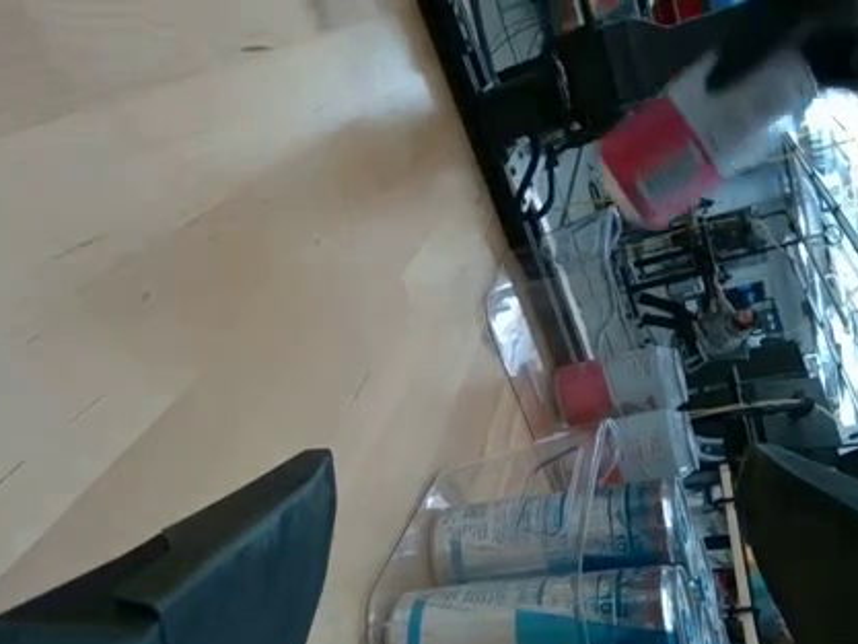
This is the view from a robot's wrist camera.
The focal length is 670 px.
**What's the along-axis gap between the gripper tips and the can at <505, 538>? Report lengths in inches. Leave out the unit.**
7.6

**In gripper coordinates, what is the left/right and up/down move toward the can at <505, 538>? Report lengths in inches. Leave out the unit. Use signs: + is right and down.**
(0.3, 5.8)

